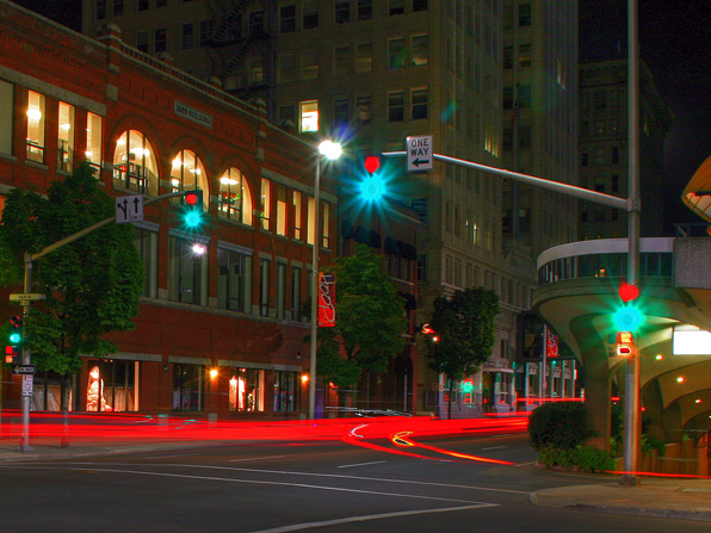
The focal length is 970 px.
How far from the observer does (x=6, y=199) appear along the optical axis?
1263 inches

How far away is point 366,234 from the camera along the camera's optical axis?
205ft

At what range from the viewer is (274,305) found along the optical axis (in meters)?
54.6

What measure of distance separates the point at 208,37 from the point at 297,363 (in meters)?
33.5

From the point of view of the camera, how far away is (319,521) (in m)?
13.4

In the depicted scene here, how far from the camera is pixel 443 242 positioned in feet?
256

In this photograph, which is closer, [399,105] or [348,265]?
[348,265]

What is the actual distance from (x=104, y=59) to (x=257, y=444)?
18874 mm

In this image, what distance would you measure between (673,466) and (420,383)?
113 ft

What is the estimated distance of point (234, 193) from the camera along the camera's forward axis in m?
51.4

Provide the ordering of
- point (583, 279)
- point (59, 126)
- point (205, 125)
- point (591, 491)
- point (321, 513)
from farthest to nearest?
point (205, 125) → point (59, 126) → point (583, 279) → point (591, 491) → point (321, 513)

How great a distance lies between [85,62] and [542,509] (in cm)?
3144

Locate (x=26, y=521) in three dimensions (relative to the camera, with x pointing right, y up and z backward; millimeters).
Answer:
(-4285, -3329, -12486)

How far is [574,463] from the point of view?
84.4 ft

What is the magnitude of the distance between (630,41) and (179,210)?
30061 millimetres

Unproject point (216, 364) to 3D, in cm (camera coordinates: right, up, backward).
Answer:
(-700, -493, -4852)

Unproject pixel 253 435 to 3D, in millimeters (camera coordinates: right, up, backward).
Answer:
(-3974, -6599, -37579)

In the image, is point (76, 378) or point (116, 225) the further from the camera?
point (76, 378)

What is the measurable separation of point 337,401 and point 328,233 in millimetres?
10414

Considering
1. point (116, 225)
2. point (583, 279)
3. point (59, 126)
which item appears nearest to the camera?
point (583, 279)

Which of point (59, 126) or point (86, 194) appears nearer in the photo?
point (86, 194)

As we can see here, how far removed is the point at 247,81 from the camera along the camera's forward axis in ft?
261

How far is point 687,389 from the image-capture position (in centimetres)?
4520
